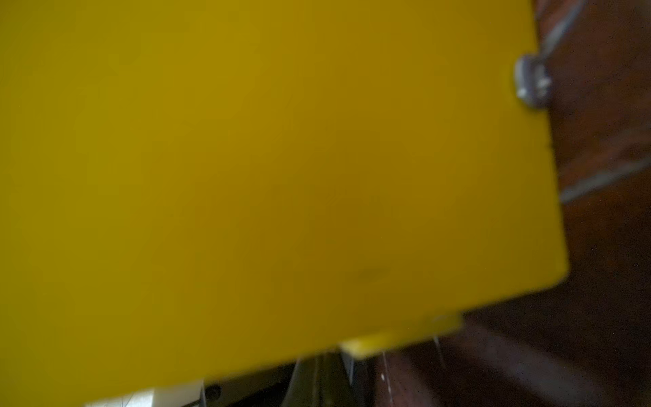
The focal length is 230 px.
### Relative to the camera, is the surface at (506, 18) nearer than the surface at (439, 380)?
yes

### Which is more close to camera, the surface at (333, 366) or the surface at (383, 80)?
surface at (383, 80)

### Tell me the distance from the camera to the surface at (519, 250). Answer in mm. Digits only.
40

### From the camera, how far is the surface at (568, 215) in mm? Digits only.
44

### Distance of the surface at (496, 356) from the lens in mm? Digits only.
58

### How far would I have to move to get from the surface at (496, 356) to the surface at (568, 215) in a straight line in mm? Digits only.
37

